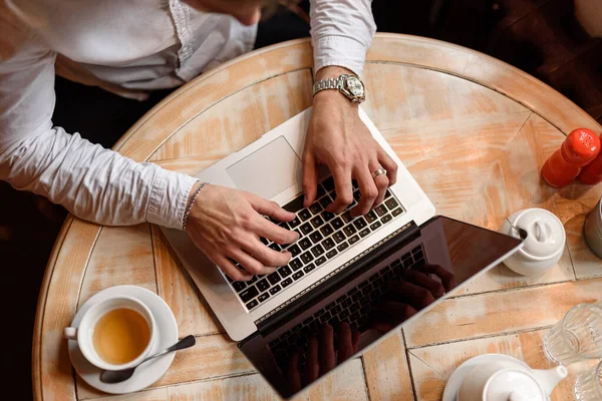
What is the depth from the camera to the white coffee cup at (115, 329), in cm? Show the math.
Edges: (64, 333), (154, 333)
Real span across the line of sight ≈ 14.3 cm
Apparent span = 154 - 64 = 90 px
Focal length ≈ 540 px
Depth = focal length × real span / apparent span = 540 × 14.3 / 90 = 85.8 cm
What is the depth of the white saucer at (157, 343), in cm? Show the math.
Edges: (65, 333), (178, 333)
Real span across the line of sight ≈ 18.8 cm
Apparent span = 178 - 65 = 113 px
Depth = focal length × real span / apparent span = 540 × 18.8 / 113 = 89.8 cm
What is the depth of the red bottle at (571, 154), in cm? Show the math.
Edges: (540, 169), (601, 169)
Real span across the line of sight ≈ 10.8 cm
Apparent span = 601 - 540 = 61 px
Depth = focal length × real span / apparent span = 540 × 10.8 / 61 = 95.6 cm
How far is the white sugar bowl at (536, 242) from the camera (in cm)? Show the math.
Edges: (533, 207), (533, 276)
Real span across the line of sight ≈ 12.0 cm
Apparent span = 276 - 207 = 69 px
Depth = focal length × real span / apparent span = 540 × 12.0 / 69 = 93.9 cm
